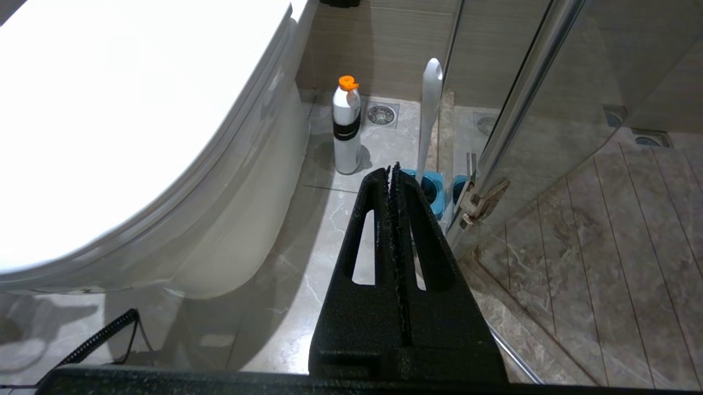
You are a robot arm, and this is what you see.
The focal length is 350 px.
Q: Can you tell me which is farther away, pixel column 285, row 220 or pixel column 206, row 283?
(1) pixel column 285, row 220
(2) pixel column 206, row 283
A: (1) pixel column 285, row 220
